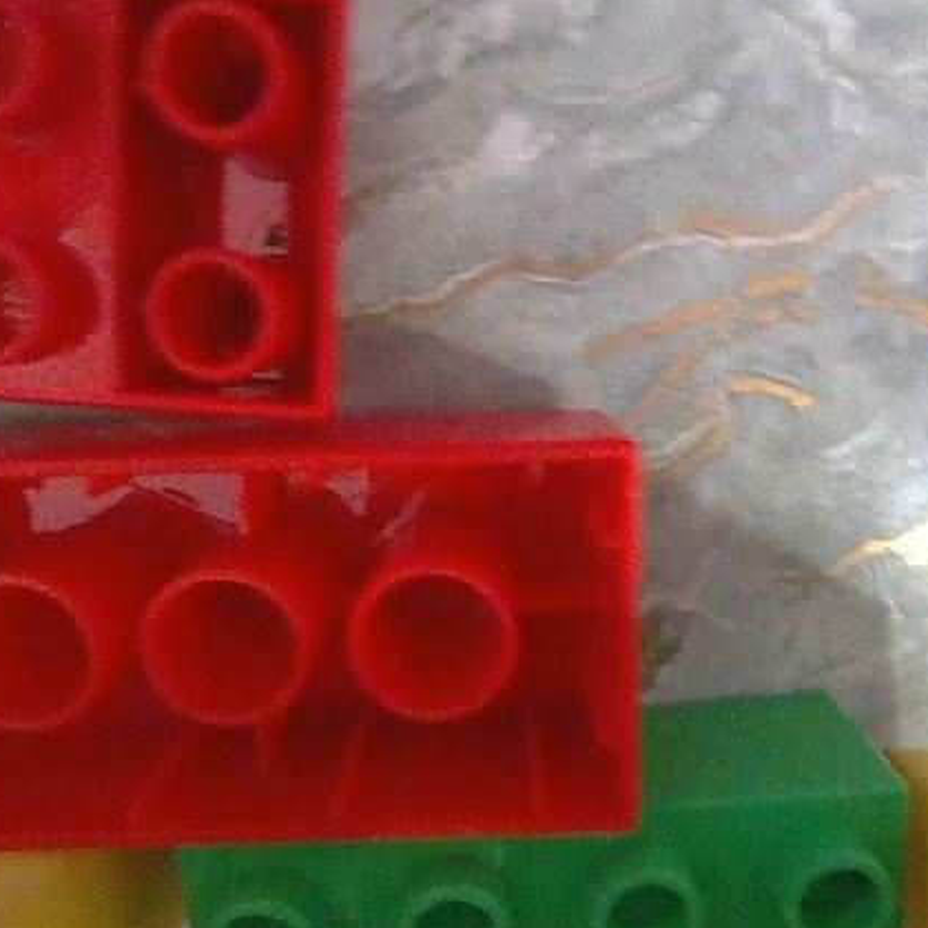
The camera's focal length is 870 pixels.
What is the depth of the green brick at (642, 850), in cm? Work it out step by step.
Physical span ≈ 6.1 cm
Endpoints: (184, 850), (906, 850)
Apparent span = 906 - 184 = 722 px
Distance from the camera = focal length × physical span / apparent span = 870 × 6.1 / 722 = 7.4 cm
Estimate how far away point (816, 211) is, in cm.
8.3
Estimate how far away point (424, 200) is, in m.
0.082
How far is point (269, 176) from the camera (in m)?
0.076
